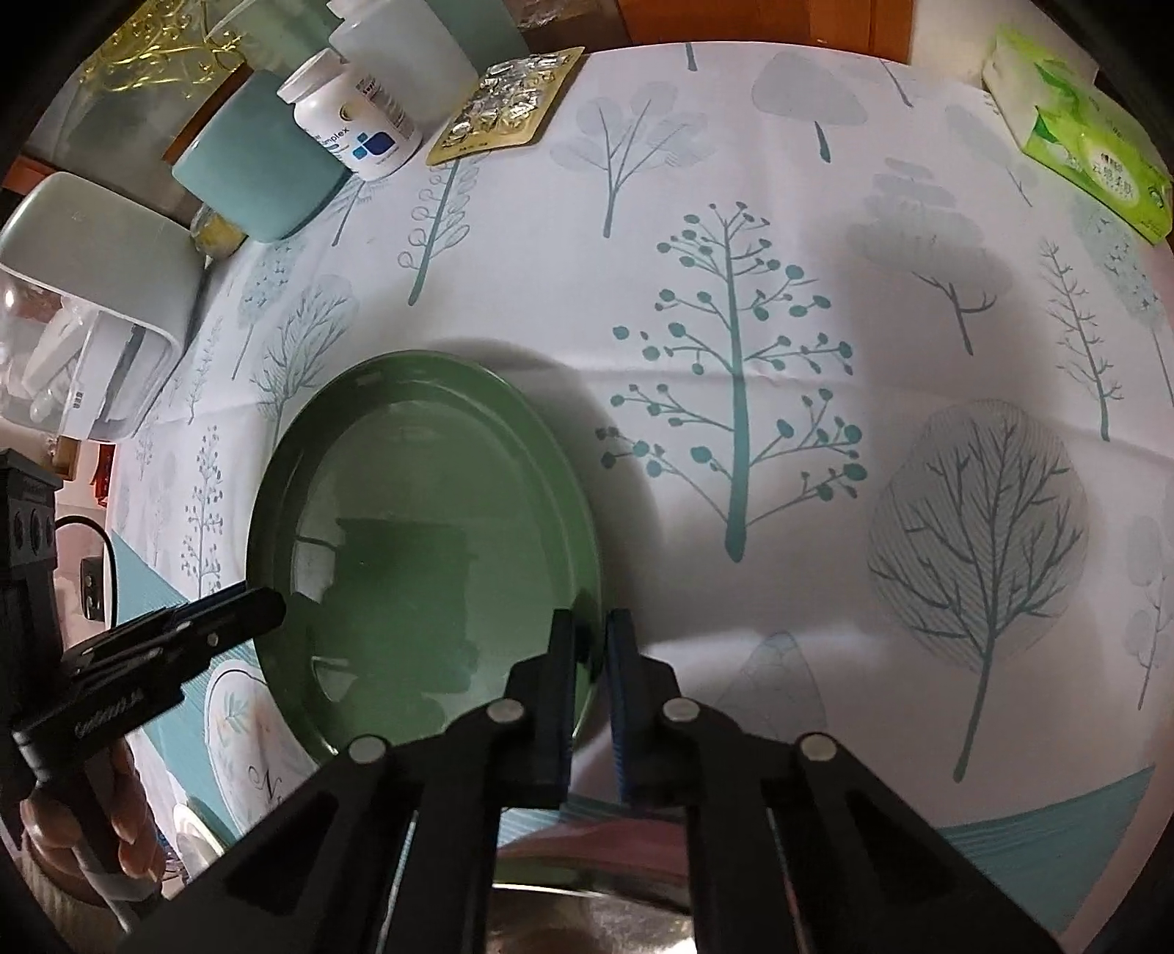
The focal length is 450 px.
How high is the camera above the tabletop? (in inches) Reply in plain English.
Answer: It's 5 inches up.
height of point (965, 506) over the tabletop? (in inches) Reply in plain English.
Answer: It's 0 inches up.
